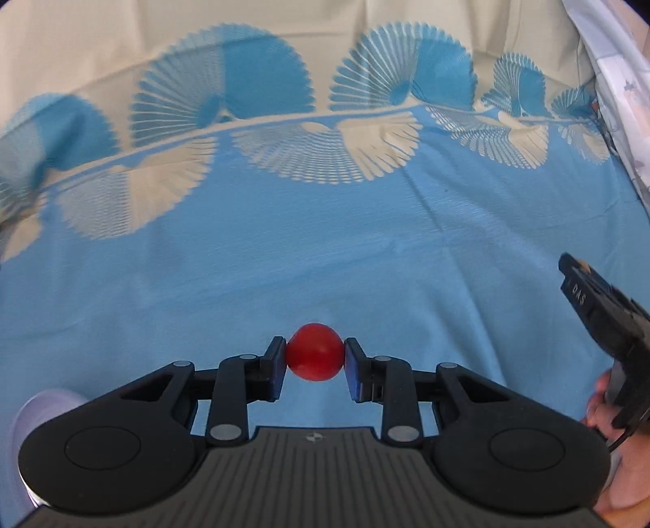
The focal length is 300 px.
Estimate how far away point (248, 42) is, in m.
0.312
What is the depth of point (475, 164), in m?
0.368
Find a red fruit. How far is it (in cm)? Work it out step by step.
Location: (315, 352)
Edge pixels: (297, 375), (334, 331)
Apparent size = √((334 − 297)² + (375 − 331)²) = 57 px
Real size ≈ 2.7 cm
Depth = focal length × real size / apparent size = 300 × 2.7 / 57 = 14.2 cm
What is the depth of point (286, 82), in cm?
37.1
